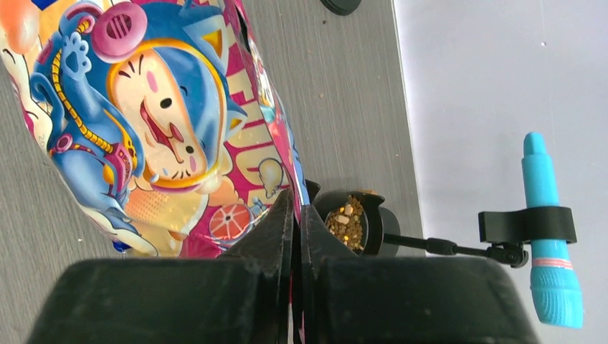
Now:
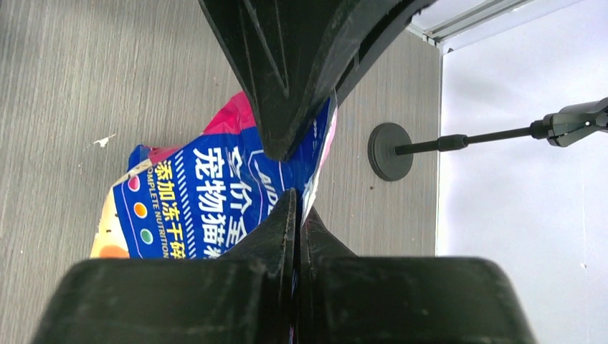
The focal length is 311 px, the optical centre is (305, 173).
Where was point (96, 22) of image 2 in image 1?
out of view
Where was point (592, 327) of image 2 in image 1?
[553, 100]
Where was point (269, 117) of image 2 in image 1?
moved
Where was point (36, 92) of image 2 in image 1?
out of view
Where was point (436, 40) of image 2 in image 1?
out of view
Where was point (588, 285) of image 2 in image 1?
[548, 62]
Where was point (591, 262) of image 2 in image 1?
[549, 38]
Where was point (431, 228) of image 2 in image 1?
[395, 67]
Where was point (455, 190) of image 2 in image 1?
[413, 21]
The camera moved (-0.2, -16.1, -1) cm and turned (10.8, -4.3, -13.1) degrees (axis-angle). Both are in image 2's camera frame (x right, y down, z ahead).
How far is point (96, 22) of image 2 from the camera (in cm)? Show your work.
Match in image 1: out of view, so can't triangulate
Estimated depth ≈ 34.5 cm
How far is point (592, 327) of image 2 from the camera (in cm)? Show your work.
Match in image 1: (553, 100)
Lens distortion: small
Without the rotation = (553, 100) rotated by (-10.8, 4.3, 13.1) degrees = (595, 220)
Parallax in y = 220 - 327 = -107 px
Pixels from centre = 220 - 173 = 47 px
Depth = (focal length × move down - pixels from centre × move ahead) / parallax = (311 × (-16.1) - 47 × (-1)) / (-107) = (-5007.1 - (-47)) / (-107) = -4960.1 / (-107) = 46.4 cm
